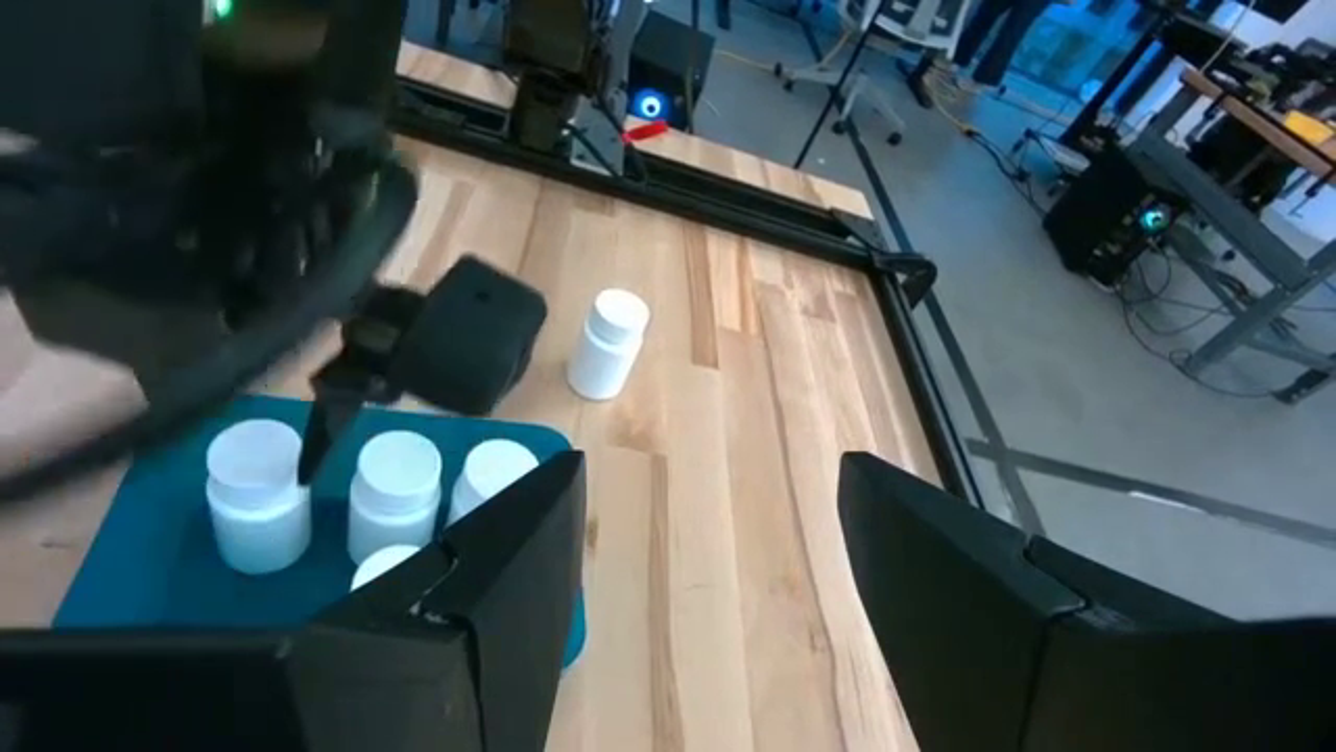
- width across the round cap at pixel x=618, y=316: 36 millimetres
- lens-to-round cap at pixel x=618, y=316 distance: 430 millimetres
